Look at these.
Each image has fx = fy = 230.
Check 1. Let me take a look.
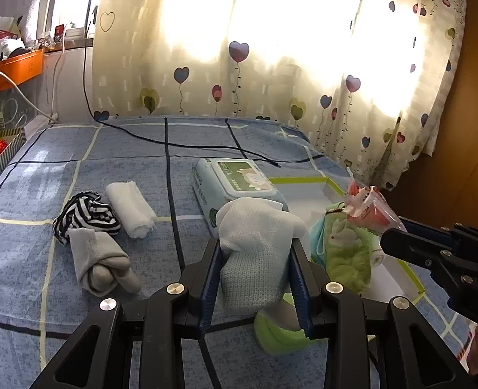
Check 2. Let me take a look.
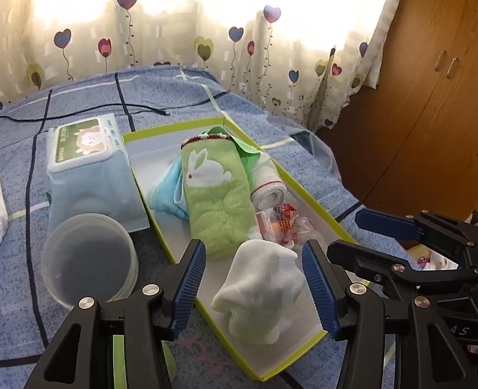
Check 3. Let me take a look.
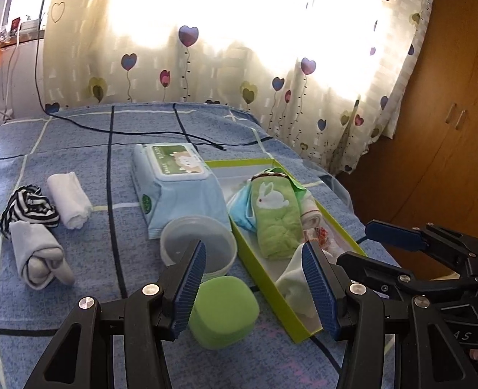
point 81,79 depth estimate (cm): 41.8
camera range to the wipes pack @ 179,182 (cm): 24.3
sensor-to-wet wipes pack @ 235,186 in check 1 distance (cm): 27.1
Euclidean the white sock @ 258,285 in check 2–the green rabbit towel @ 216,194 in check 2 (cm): 9.1
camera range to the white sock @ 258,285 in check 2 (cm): 13.6
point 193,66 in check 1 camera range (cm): 52.5
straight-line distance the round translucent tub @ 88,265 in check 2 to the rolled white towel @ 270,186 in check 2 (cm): 16.8
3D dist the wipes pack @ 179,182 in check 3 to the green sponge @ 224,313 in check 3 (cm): 14.5
